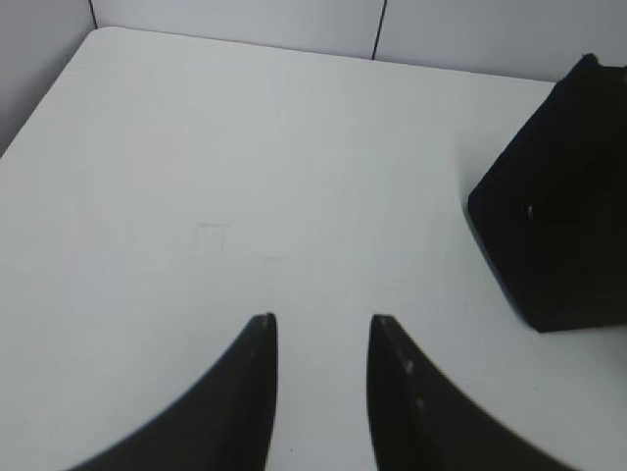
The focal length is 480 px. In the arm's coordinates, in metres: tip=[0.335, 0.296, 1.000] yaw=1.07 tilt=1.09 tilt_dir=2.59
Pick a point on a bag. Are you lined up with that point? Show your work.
Bag: pixel (563, 210)
Spot straight below the gripper: below the picture
Gap right in the picture ≈ 0.189 m
Gap up in the picture ≈ 0.188 m
Picture right, in the arm's axes = (cos(yaw), sin(yaw)) = (cos(1.07), sin(1.07)) = (0.480, 0.877)
Picture up, in the arm's axes = (-sin(yaw), cos(yaw)) = (-0.877, 0.480)
Move = gap right × picture right + gap up × picture up = 0.189 × (0.480, 0.877) + 0.188 × (-0.877, 0.480) = (-0.074, 0.256) m
New position = tip + move = (0.335, 0.296) + (-0.074, 0.256) = (0.261, 0.552) m
Distance to move = √((-0.074)² + 0.256²) = 0.266 m
Lined up (within 0.02 m)? 0.266 ≥ 0.02, so no
